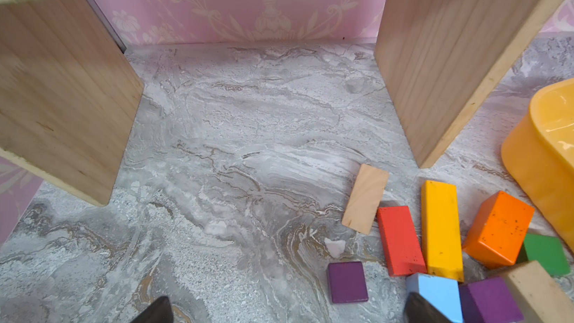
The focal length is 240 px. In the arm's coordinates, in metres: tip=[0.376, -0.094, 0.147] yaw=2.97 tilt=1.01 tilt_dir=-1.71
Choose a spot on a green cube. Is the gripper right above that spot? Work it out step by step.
Green cube: at (543, 248)
Spot straight below the gripper: (297, 314)
Error right in the image ~ 0.221 m
Error up in the image ~ 0.045 m
Image right, in the arm's axes = (cos(yaw), sin(yaw)) = (cos(2.97), sin(2.97)) = (-0.985, 0.171)
Image up, in the arm's axes = (-sin(yaw), cos(yaw)) = (-0.171, -0.985)
Move = error right * image right + error up * image up = 0.221 * (-0.985, 0.171) + 0.045 * (-0.171, -0.985) = (-0.225, -0.007) m
Goal = tip + move = (0.376, -0.094) + (-0.225, -0.007) = (0.151, -0.101) m
Length of the move = sqrt((-0.225)**2 + (-0.007)**2) = 0.225 m
Lined up (within 0.02 m)? 0.225 >= 0.02, so no
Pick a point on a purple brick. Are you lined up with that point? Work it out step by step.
Purple brick: at (487, 301)
Spot straight below the gripper: (297, 314)
Error right in the image ~ 0.148 m
Error up in the image ~ 0.006 m
Image right, in the arm's axes = (cos(yaw), sin(yaw)) = (cos(2.97), sin(2.97)) = (-0.985, 0.171)
Image up, in the arm's axes = (-sin(yaw), cos(yaw)) = (-0.171, -0.985)
Move = error right * image right + error up * image up = 0.148 * (-0.985, 0.171) + 0.006 * (-0.171, -0.985) = (-0.147, 0.019) m
Goal = tip + move = (0.376, -0.094) + (-0.147, 0.019) = (0.229, -0.075) m
Length of the move = sqrt((-0.147)**2 + 0.019**2) = 0.148 m
Lined up (within 0.02 m)? 0.148 >= 0.02, so no
